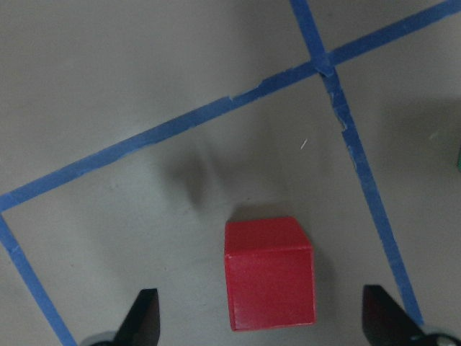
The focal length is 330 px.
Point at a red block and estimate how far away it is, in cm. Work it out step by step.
Location: (268, 251)
Endpoints: (265, 219), (275, 327)
Span in the image = sqrt((275 - 265)^2 + (327 - 219)^2) = 108 px
Actual span: about 6.5 cm
Distance from the camera = focal length * actual span / span in the image = 330 * 6.5 / 108 = 19.9 cm
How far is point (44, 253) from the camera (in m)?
0.227
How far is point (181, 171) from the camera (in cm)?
21.9
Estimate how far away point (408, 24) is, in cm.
20.5
